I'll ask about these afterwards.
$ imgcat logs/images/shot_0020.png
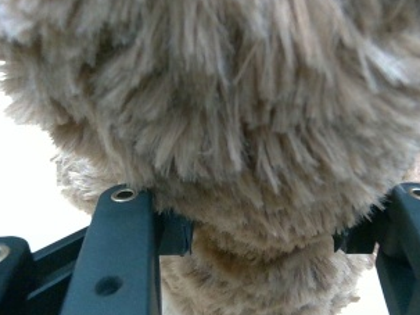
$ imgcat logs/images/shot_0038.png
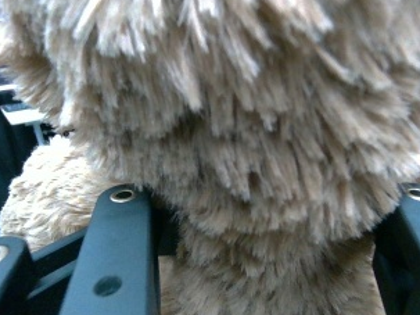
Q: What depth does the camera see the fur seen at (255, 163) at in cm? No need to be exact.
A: 6 cm
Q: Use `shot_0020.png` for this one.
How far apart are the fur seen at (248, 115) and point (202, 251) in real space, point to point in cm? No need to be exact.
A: 5 cm
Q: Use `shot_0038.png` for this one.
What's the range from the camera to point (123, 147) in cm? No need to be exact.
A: 6 cm
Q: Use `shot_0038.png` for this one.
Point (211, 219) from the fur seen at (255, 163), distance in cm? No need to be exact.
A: 2 cm
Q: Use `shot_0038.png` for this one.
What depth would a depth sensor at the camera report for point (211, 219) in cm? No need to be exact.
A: 7 cm
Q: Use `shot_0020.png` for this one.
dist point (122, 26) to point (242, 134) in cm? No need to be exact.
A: 3 cm
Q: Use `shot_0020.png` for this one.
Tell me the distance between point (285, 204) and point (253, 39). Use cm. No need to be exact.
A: 4 cm
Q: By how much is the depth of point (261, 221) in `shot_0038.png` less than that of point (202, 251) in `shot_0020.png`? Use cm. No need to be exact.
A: 3 cm
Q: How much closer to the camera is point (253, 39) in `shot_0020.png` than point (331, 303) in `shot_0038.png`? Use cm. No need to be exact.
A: 3 cm
